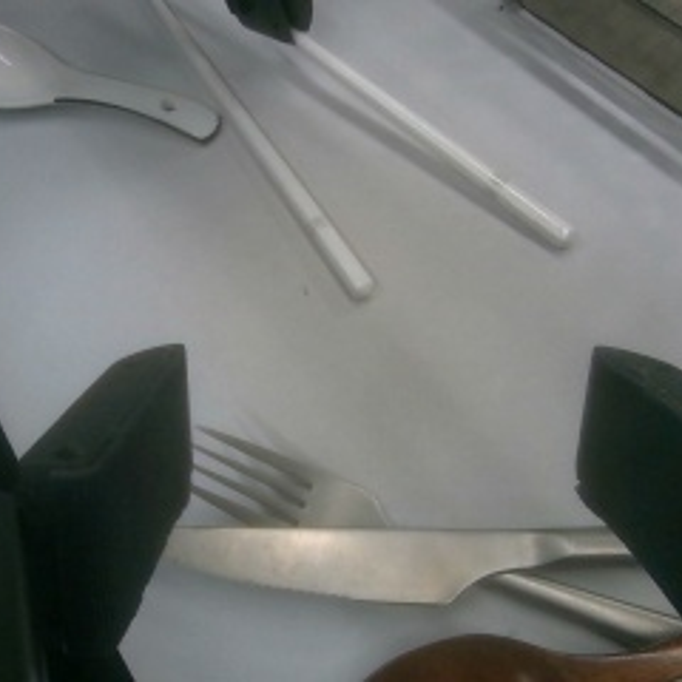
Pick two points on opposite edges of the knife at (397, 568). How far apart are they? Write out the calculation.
Real size ≈ 1.8 cm
Edges: (397, 532), (397, 601)
Apparent size = 601 − 532 = 69 px
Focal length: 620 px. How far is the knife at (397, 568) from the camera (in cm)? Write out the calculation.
Distance from the camera = focal length × real size ÷ apparent size = 620 × 1.8 ÷ 69 = 16.2 cm
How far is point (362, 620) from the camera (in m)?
0.17
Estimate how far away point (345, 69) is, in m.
0.26
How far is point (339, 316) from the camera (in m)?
0.21
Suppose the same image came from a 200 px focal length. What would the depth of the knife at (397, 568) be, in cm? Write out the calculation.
Distance from the camera = focal length × real size ÷ apparent size = 200 × 1.8 ÷ 69 = 5.2 cm
